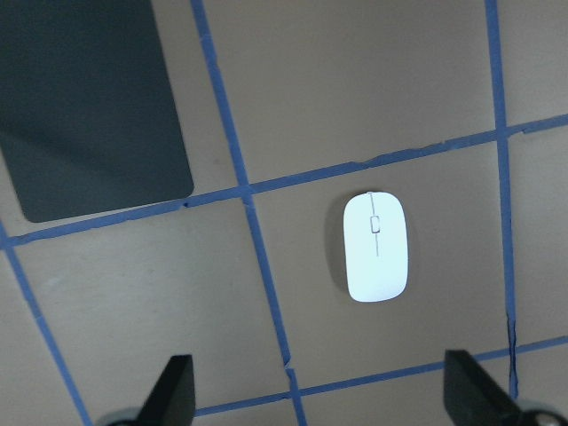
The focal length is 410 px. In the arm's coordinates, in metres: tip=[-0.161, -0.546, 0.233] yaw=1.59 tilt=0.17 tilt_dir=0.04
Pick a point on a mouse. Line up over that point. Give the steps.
Mouse: pixel (374, 215)
Where the gripper would land: (297, 209)
Error right in the image ≈ 0.071 m
Error up in the image ≈ -0.004 m
Image right, in the arm's axes = (cos(yaw), sin(yaw)) = (cos(1.59), sin(1.59)) = (-0.019, 1.000)
Image up, in the arm's axes = (-sin(yaw), cos(yaw)) = (-1.000, -0.019)
Move = error right * image right + error up * image up = 0.071 * (-0.019, 1.000) + (-0.004) * (-1.000, -0.019) = (0.003, 0.071) m
New position = tip + move = (-0.161, -0.546) + (0.003, 0.071) = (-0.158, -0.475) m
Length of the move = sqrt(0.003^2 + 0.071^2) = 0.071 m
Lined up already (within 0.02 m)? 0.071 >= 0.02, so no
